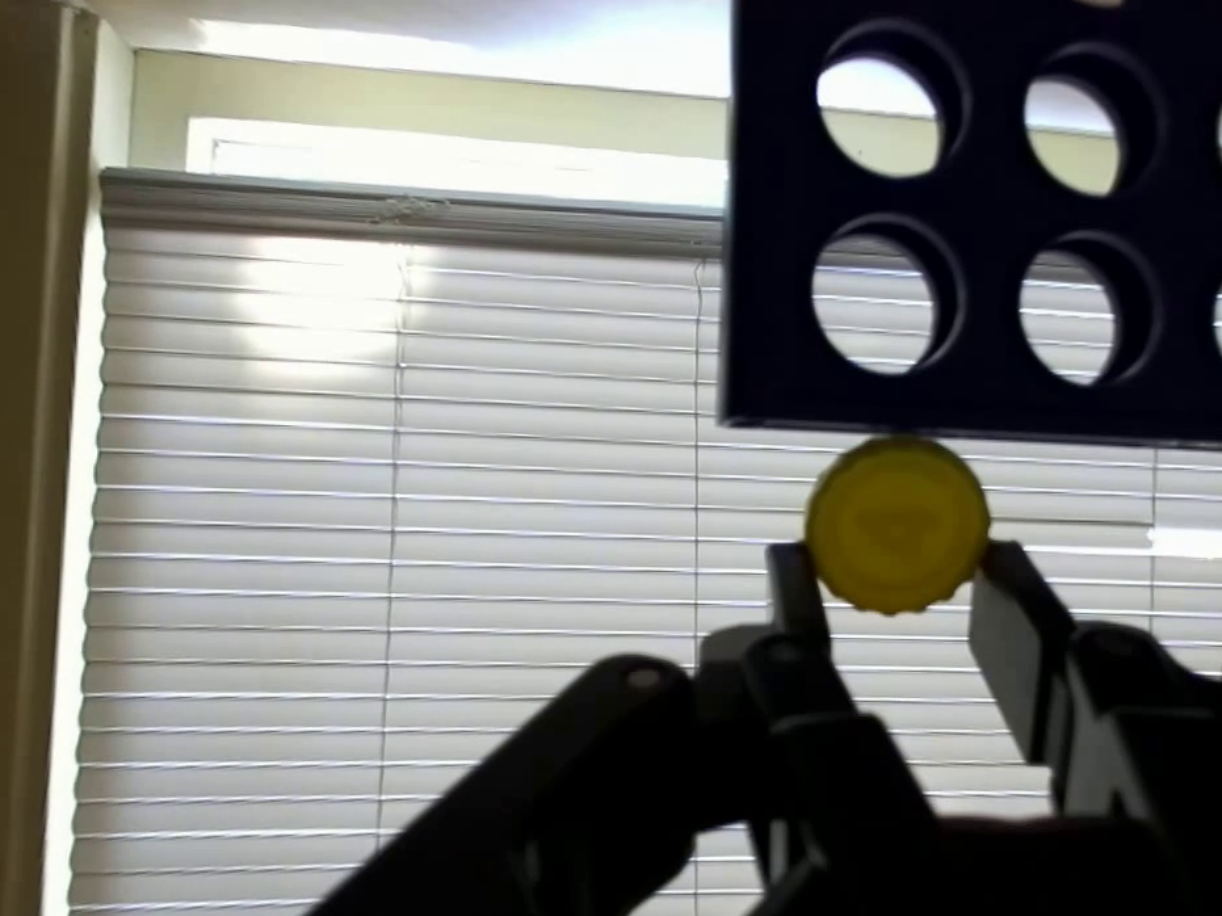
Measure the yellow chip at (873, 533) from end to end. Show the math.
Real size: about 3.0 cm
Opposite edges: (812, 557), (984, 491)
Apparent size = sqrt((984 - 812)^2 + (557 - 491)^2) = 184 px
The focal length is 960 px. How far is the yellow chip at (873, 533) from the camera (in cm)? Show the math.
Depth = focal length * real size / apparent size = 960 * 3.0 / 184 = 15.7 cm
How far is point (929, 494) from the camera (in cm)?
15.8
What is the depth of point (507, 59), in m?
0.59
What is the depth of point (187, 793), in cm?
58.5
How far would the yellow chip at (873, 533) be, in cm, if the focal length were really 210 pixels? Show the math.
Depth = focal length * real size / apparent size = 210 * 3.0 / 184 = 3.4 cm
